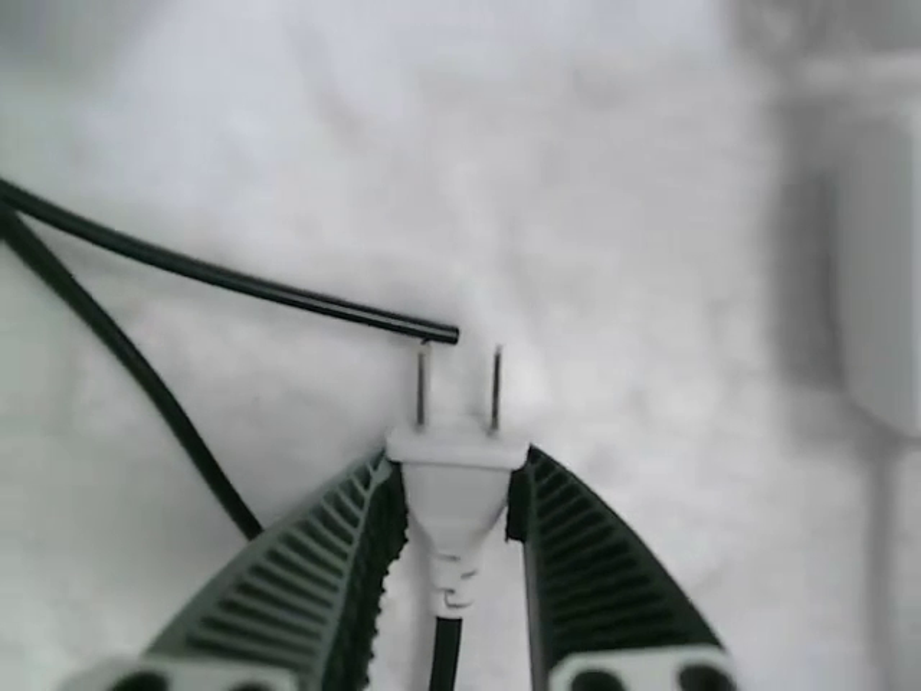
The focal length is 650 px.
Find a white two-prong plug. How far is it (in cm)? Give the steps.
Location: (458, 461)
Endpoints: (388, 453), (506, 496)
Apparent size = √((506 - 388)² + (496 - 453)²) = 126 px
Real size ≈ 2.3 cm
Depth = focal length × real size / apparent size = 650 × 2.3 / 126 = 11.9 cm
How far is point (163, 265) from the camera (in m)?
0.111
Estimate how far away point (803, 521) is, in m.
0.128
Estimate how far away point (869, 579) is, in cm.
13.1
